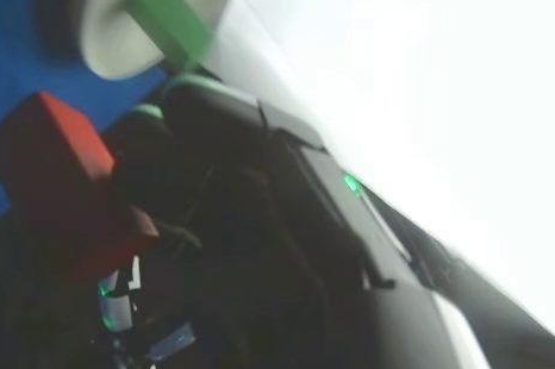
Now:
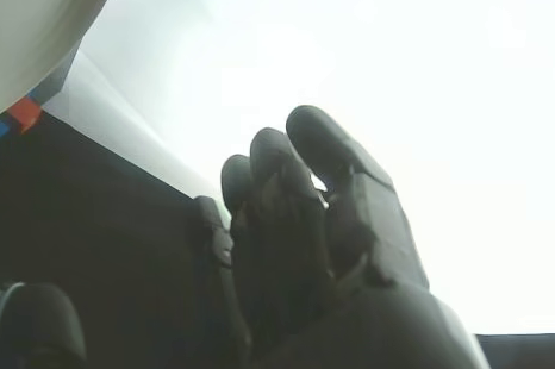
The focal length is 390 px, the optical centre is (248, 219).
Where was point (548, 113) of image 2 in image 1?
out of view
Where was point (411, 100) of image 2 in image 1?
out of view
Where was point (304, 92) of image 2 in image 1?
[498, 38]
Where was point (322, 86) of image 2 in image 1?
[525, 30]
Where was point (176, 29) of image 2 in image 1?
out of view
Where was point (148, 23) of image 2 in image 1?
out of view
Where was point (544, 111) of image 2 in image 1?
out of view
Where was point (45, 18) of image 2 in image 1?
out of view
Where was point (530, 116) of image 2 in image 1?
out of view
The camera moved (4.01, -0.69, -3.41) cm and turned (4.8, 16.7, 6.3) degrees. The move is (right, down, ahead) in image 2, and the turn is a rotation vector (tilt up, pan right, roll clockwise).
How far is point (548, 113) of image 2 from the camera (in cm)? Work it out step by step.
Match in image 1: out of view, so can't triangulate
Depth ~ 47.3 cm
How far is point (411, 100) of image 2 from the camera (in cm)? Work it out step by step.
Match in image 1: out of view, so can't triangulate
Depth ~ 50.2 cm
